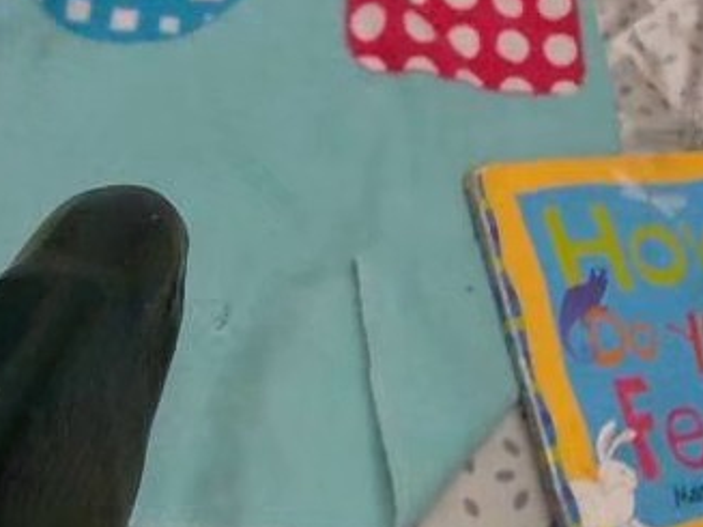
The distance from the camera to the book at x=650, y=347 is 41 cm.
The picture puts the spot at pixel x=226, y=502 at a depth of 34 cm.
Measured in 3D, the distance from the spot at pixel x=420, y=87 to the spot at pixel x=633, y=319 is 16 cm.
